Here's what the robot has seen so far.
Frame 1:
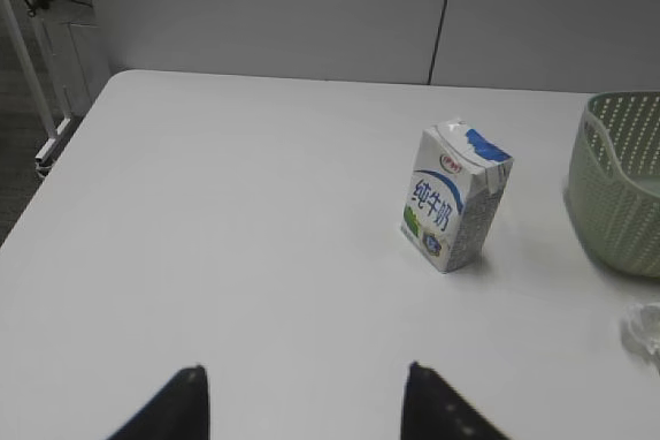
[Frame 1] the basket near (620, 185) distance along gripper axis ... 32.2 centimeters
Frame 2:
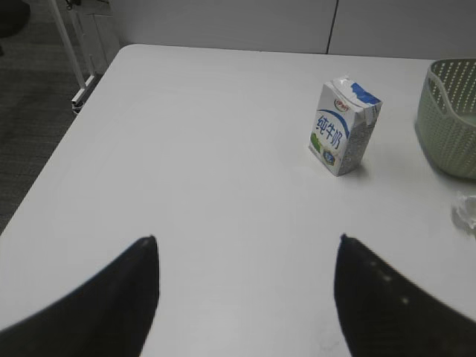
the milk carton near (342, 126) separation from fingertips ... 34.8 centimeters
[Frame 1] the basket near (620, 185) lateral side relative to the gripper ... right
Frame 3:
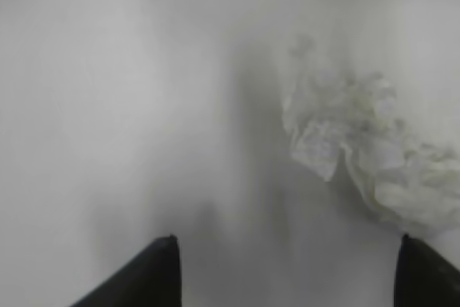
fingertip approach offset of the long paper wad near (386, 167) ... 5.4 centimeters
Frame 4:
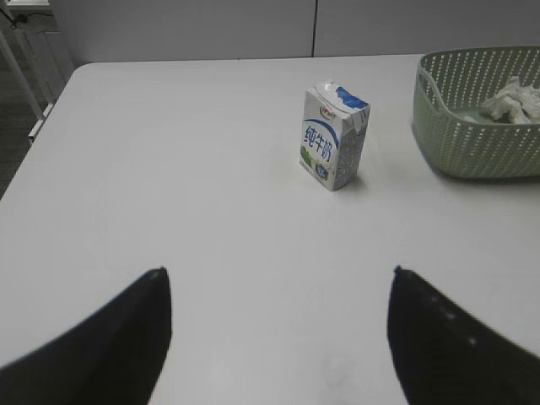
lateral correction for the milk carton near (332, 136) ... right
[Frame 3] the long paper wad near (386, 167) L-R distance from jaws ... 3.7 centimeters right
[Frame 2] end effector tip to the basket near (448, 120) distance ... 40.7 centimeters
